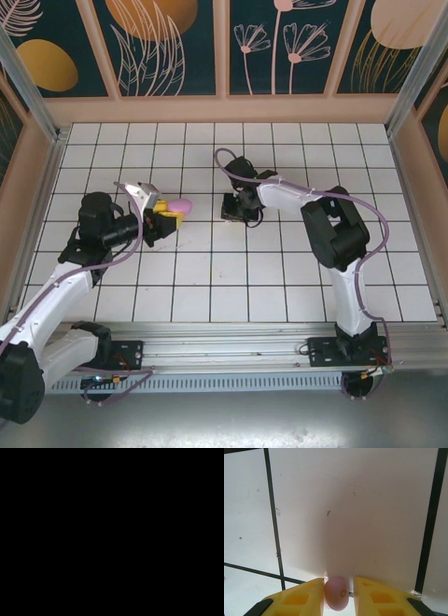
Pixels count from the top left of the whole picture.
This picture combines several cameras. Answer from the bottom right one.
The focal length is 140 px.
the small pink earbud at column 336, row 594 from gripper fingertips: 0.7 centimeters.
